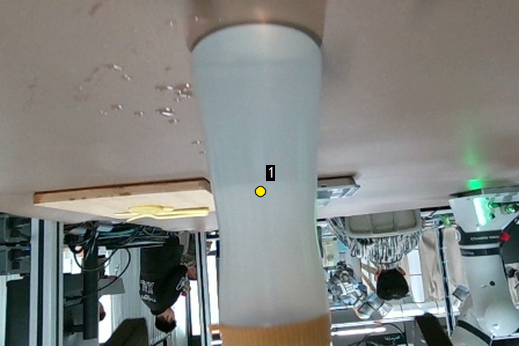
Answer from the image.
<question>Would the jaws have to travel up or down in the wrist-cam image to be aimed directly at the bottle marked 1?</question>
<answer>up</answer>
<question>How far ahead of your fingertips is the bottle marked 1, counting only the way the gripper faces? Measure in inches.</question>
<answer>2.0 in</answer>
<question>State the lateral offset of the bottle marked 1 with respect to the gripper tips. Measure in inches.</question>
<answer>left: 0.5 in</answer>
